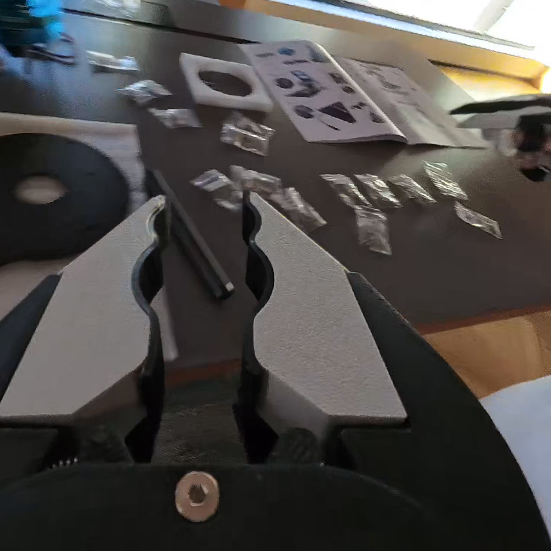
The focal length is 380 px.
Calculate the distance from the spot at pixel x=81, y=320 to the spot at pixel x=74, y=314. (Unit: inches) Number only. 0.1
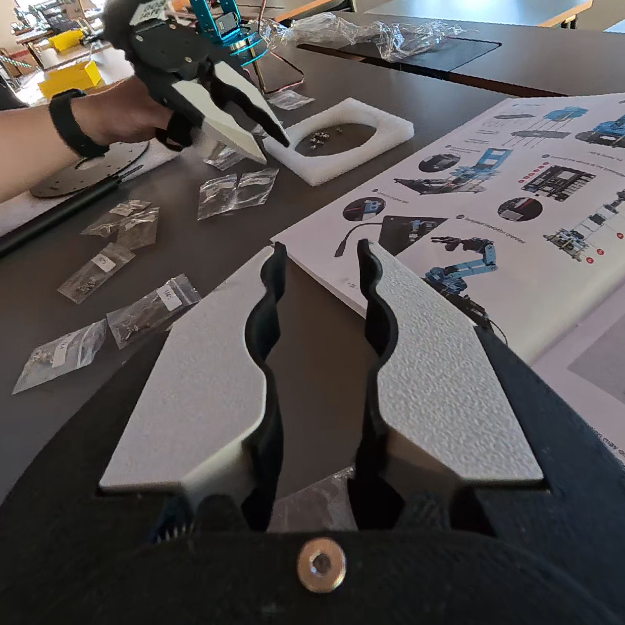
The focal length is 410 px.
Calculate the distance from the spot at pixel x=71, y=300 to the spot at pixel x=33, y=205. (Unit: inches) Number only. 9.1
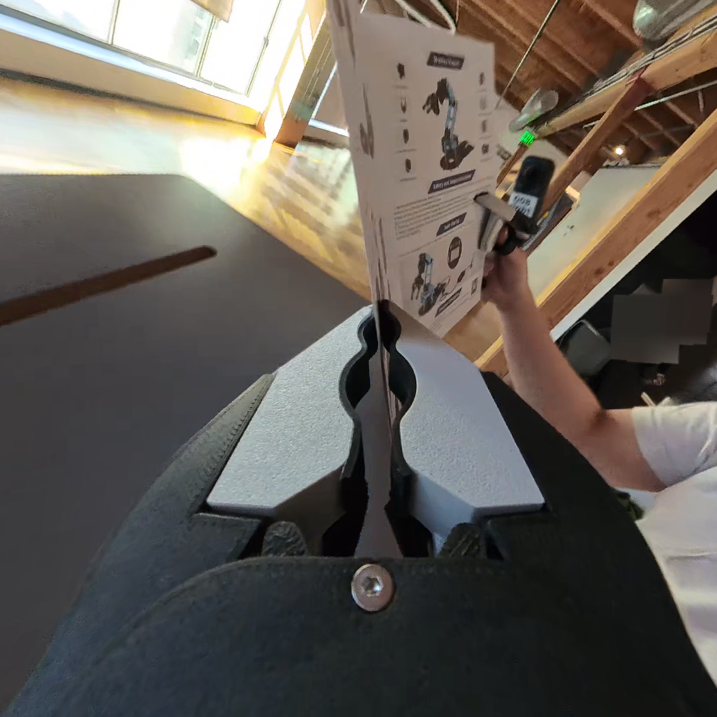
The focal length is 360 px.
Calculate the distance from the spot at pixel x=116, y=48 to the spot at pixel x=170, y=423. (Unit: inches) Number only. 192.0
